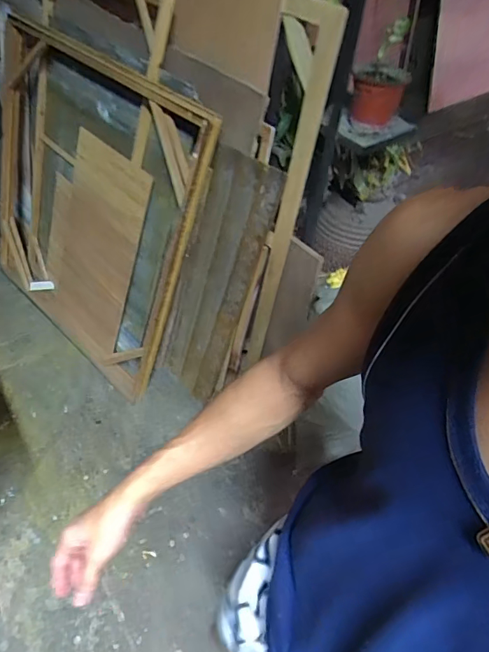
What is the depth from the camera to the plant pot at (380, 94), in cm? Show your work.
Opposite edges: (377, 62), (377, 126)
Physical size across the view ≈ 15.8 cm
Apparent size = 126 − 62 = 64 px
Focal length ≈ 450 px
Depth = focal length × physical size / apparent size = 450 × 15.8 / 64 = 111.1 cm
